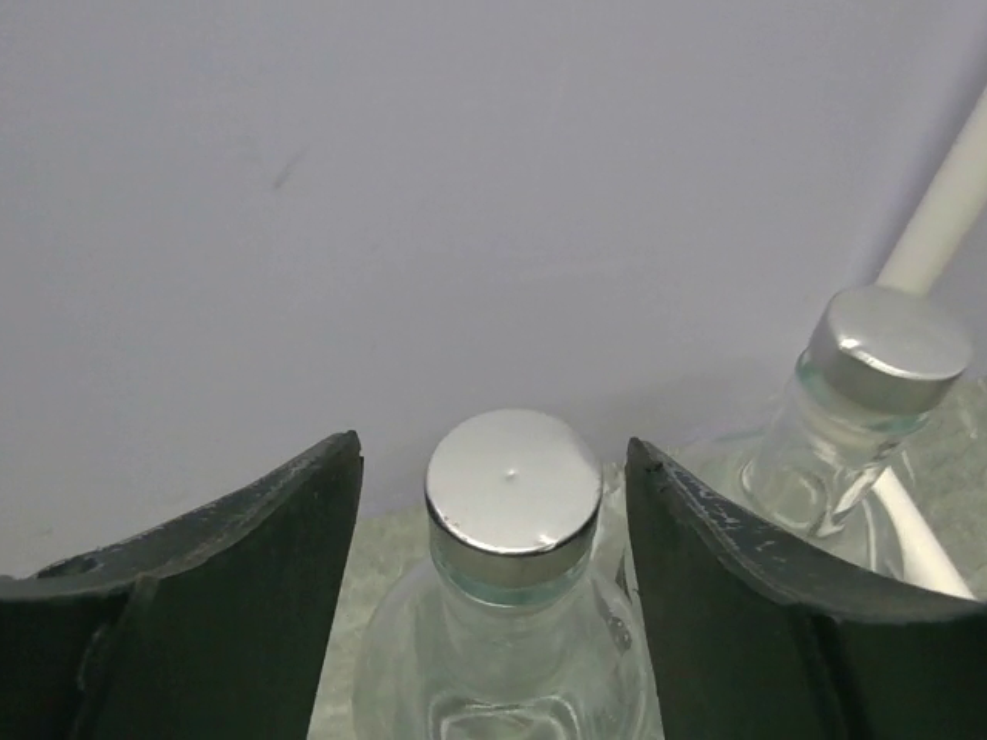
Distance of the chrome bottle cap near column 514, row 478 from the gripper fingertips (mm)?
about 28 millimeters
